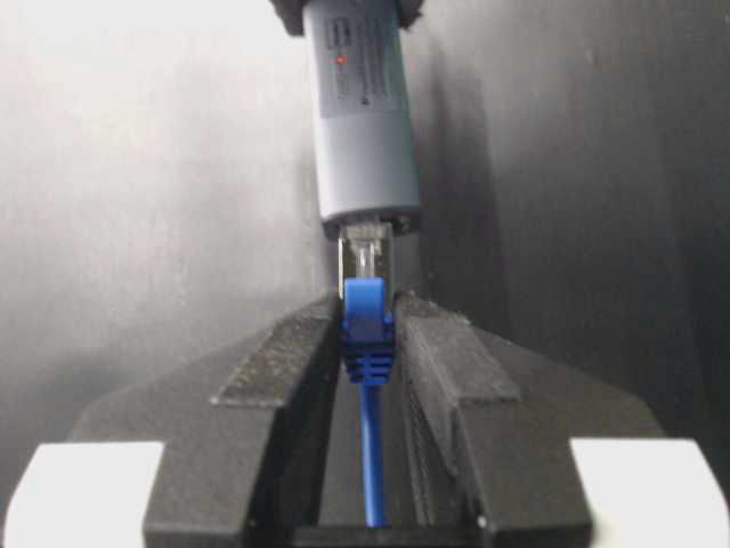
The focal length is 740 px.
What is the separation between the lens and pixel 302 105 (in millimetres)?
268

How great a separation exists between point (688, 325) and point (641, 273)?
0.069 feet

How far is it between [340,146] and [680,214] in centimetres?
13.8

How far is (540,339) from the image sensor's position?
0.231 metres

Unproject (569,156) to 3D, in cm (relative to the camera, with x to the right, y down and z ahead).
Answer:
(7.0, -4.3, 24.8)

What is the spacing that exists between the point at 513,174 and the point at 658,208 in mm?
47

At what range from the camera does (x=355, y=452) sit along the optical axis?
228 mm

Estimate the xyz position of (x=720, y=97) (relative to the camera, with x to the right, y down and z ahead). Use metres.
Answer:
(0.121, -0.063, 0.248)

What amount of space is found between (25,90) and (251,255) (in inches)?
4.63

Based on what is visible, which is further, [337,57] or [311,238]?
[311,238]

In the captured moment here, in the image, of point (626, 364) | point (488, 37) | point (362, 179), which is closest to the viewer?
point (362, 179)

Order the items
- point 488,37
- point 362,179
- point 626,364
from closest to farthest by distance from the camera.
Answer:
point 362,179
point 626,364
point 488,37

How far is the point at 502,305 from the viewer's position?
0.236 metres

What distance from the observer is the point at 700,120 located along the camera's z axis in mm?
247

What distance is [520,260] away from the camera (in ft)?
0.787

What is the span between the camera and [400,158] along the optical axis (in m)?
0.151

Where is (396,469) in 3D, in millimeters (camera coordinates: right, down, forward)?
(11, 56, 224)

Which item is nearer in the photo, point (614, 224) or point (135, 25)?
point (614, 224)

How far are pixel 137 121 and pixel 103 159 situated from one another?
0.019 meters

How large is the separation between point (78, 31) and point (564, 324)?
0.216 m

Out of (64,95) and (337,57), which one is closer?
(337,57)

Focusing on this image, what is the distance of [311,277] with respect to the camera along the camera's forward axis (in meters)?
0.247

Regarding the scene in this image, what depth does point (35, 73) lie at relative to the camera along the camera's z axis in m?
0.288
